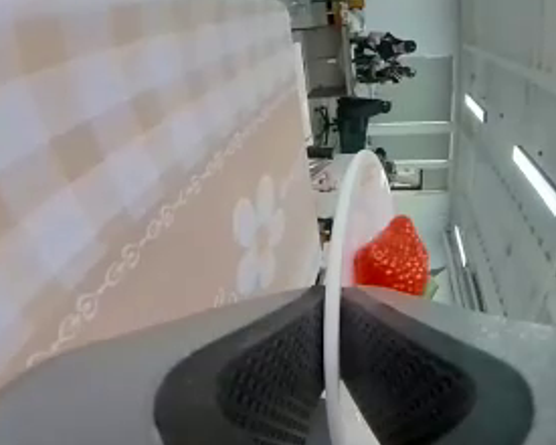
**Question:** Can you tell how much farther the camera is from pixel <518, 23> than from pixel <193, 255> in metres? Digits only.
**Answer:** 2.05

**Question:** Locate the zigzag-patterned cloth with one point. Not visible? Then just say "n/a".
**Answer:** n/a

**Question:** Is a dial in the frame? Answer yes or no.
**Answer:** No.

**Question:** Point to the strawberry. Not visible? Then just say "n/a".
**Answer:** <387, 255>

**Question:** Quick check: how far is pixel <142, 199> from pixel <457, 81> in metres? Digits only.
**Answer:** 5.21

